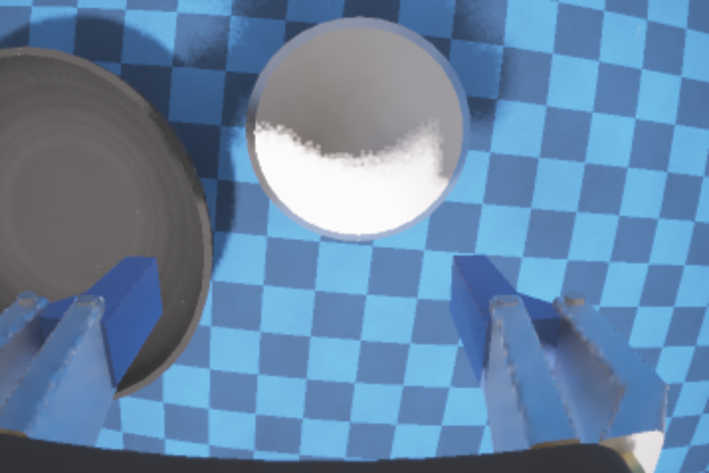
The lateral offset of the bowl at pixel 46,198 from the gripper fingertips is 12.4 centimeters left.
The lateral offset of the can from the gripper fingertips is 1.6 centimeters right.
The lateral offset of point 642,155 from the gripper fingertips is 15.3 centimeters right.
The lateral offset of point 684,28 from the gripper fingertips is 17.5 centimeters right.
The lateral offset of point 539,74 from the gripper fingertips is 9.8 centimeters right.
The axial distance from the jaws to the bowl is 9.8 centimeters.
